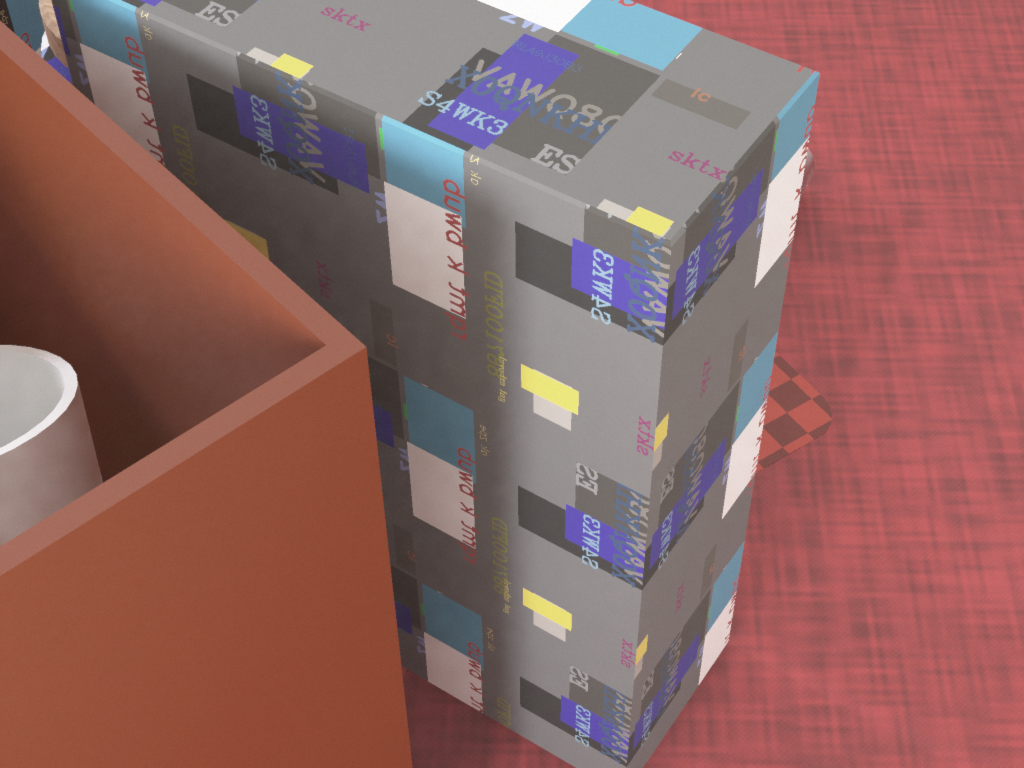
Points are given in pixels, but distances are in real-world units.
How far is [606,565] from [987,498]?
0.650 ft

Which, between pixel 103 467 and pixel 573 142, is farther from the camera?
pixel 103 467

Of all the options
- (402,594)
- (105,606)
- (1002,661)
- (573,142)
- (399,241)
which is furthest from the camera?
(1002,661)

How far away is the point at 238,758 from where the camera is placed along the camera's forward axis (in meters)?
0.36

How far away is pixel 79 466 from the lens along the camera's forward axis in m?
0.39

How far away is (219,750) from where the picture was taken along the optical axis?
35.0cm

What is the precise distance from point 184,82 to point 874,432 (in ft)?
0.95

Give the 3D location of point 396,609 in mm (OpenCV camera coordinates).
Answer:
(-33, 65, 489)

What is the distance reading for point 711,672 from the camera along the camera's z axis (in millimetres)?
512

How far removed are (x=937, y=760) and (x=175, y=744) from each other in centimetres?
24.9

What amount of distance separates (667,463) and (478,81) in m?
0.10

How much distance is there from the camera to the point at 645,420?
0.36 m

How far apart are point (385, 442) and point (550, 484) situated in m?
0.05

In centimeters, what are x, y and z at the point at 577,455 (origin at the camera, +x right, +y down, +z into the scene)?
(1.5, 1.6, 38.3)

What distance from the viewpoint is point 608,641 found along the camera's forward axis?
1.414 feet

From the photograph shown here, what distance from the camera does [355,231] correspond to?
376 millimetres

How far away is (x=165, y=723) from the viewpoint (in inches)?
12.97

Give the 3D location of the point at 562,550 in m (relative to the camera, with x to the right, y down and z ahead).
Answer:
(0.012, 0.041, 0.415)

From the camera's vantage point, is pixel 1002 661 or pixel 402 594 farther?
pixel 1002 661

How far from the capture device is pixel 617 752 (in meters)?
0.47

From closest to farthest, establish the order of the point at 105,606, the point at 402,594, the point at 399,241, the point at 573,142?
the point at 105,606 < the point at 573,142 < the point at 399,241 < the point at 402,594

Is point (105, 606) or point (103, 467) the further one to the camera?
point (103, 467)

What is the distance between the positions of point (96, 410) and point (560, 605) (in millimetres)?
137
